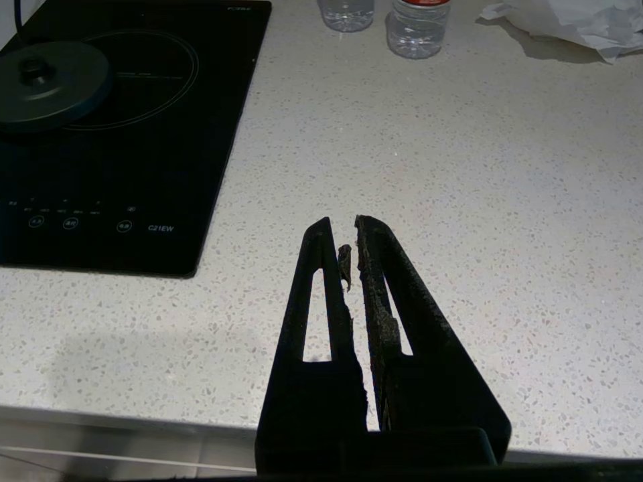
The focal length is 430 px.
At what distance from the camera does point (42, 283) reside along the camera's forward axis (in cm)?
32.1

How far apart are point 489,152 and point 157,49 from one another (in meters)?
0.382

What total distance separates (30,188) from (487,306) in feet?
1.286

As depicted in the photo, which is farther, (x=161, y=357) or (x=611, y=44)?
(x=611, y=44)

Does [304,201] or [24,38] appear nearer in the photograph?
[304,201]

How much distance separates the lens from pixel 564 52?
47.7 cm

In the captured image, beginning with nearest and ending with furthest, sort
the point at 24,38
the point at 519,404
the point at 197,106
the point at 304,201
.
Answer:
the point at 519,404
the point at 304,201
the point at 197,106
the point at 24,38

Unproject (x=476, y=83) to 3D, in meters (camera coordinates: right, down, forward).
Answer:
(0.162, -0.165, 0.449)

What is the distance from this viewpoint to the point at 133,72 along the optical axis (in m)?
0.467

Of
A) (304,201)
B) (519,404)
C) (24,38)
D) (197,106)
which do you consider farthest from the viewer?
(24,38)

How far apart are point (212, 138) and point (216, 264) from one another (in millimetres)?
141

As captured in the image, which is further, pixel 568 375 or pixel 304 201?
pixel 304 201

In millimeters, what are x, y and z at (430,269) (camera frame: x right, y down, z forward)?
(82, 22, 324)

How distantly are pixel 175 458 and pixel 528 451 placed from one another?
253 millimetres

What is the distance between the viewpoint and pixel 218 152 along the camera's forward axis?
39.6 cm

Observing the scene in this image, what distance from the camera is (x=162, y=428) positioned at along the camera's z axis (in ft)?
0.901

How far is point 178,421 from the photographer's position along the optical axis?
26.5cm

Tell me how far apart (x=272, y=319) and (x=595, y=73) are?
0.429 meters

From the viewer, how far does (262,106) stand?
0.435m

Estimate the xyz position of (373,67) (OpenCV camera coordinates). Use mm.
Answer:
(56, -189, 469)

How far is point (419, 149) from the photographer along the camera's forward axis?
0.396 metres

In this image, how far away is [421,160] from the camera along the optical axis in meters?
0.388

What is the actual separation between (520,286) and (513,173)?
113mm
